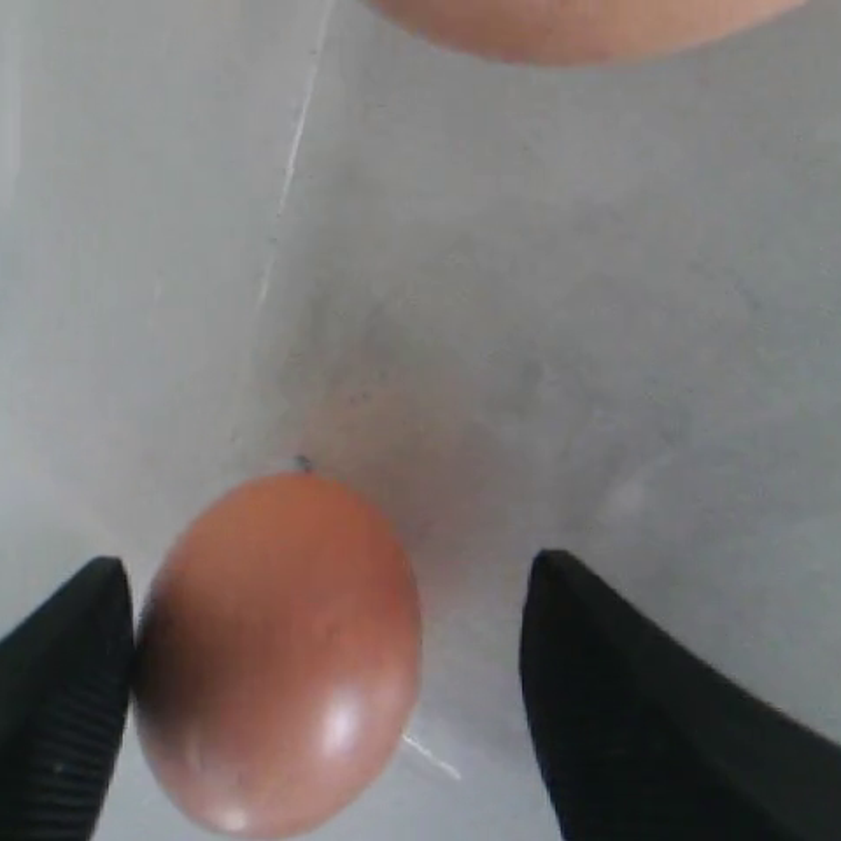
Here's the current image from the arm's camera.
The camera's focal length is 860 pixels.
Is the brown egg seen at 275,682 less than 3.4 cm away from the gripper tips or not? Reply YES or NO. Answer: YES.
